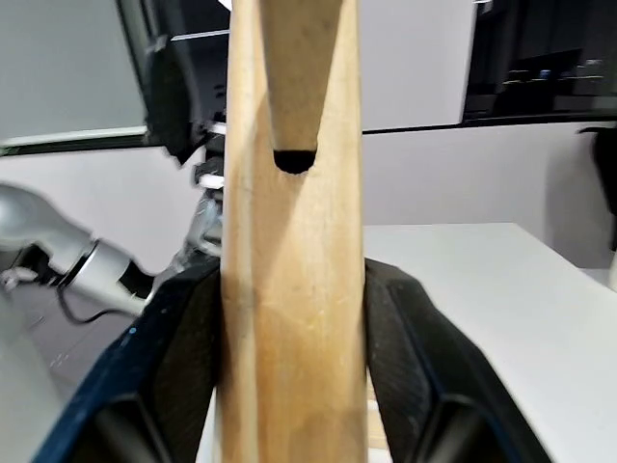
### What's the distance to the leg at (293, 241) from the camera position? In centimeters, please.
7.9 centimeters, roughly.

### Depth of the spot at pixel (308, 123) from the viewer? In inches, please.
About 2.6 inches.

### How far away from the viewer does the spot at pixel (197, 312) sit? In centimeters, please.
It's 6.9 centimeters away.

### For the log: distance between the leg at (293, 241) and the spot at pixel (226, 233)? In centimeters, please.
The distance is about 1.9 centimeters.

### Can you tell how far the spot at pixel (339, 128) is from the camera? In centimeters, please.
Somewhere near 8.2 centimeters.

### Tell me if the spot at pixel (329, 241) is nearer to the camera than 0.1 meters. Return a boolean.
true

